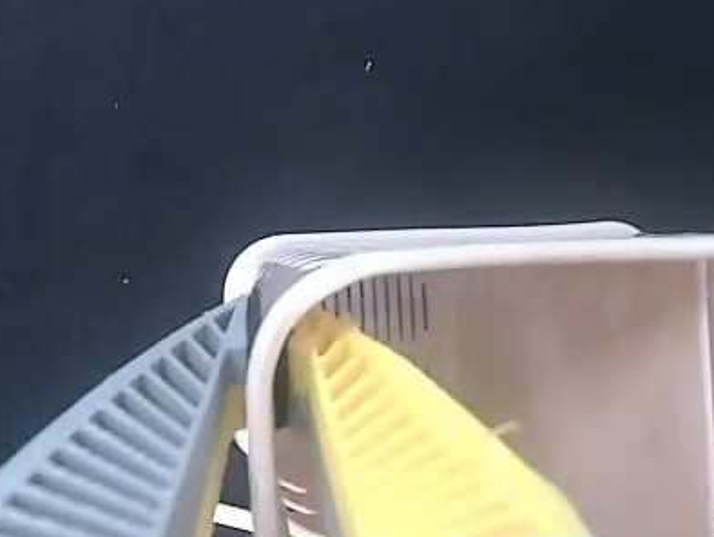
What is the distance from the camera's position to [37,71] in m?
0.250

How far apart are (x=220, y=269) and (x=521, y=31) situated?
12.4 cm

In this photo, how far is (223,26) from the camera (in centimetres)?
25.5

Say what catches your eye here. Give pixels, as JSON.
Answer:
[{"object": "basket", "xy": [546, 376]}]

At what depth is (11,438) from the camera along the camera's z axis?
25.4cm

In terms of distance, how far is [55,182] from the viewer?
251 millimetres

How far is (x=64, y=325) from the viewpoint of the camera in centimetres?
25.3

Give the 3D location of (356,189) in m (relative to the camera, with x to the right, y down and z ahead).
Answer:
(0.000, -0.025, 0.260)

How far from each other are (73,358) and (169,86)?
0.089m

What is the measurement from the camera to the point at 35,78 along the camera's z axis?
250mm

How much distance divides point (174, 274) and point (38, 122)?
0.063 metres

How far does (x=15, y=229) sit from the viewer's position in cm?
25.0

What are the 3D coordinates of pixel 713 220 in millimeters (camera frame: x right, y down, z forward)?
(116, -16, 272)

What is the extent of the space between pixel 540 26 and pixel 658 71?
4.2cm

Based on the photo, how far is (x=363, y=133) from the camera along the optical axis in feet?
0.853
